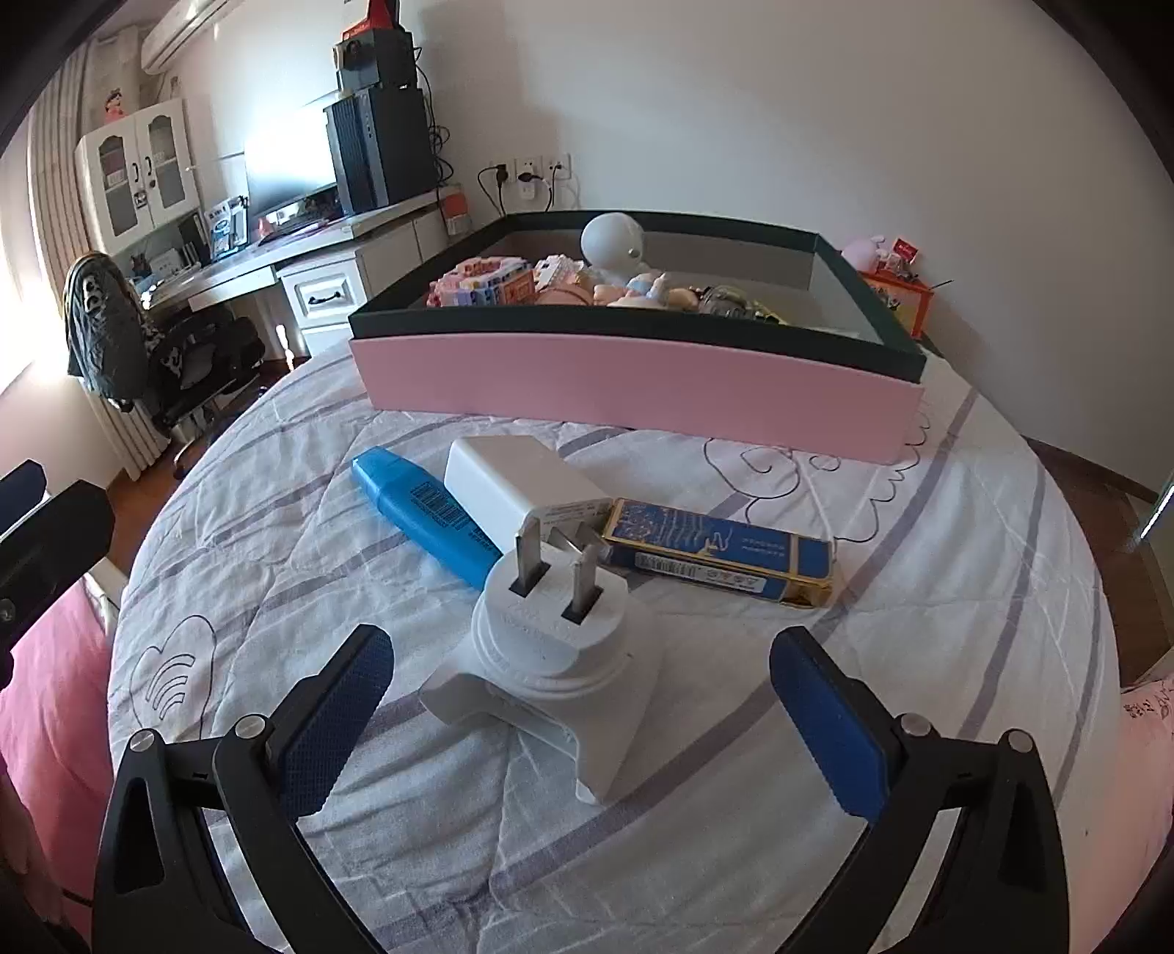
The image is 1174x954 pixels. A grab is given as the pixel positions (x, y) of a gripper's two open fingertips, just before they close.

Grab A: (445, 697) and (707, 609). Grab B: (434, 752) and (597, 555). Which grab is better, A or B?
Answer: B

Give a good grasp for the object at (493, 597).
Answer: [[483, 763], [629, 550]]

